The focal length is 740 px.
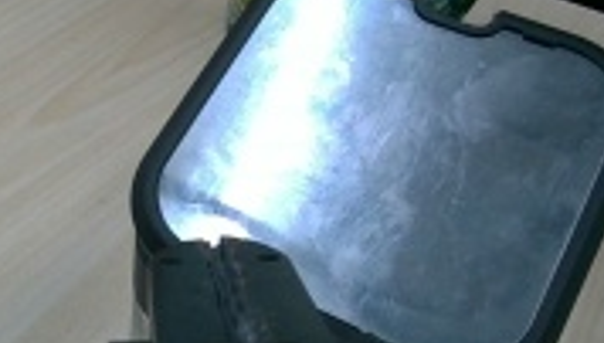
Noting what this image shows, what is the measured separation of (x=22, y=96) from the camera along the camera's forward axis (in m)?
0.289

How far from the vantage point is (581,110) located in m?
0.163

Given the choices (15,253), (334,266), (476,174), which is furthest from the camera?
(15,253)

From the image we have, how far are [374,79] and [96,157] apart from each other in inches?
5.53

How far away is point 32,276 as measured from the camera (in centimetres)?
22.2

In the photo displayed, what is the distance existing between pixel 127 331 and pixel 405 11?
11.9cm

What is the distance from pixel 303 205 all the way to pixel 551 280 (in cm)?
4.7

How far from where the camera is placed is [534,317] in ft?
0.459

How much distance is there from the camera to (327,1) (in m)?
0.172

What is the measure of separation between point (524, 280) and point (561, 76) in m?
0.047

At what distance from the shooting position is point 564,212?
5.99 inches

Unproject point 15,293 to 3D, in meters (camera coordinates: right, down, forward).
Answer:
(-0.089, 0.037, 0.215)

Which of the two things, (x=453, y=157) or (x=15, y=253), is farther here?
(x=15, y=253)

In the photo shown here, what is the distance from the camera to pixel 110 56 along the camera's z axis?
324 mm

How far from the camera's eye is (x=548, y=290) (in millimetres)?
143

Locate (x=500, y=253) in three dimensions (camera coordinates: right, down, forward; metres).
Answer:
(0.036, 0.016, 0.147)

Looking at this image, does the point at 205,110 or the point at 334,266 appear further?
the point at 205,110

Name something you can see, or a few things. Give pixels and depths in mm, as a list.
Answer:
- hinged lid (395,188): 152 mm
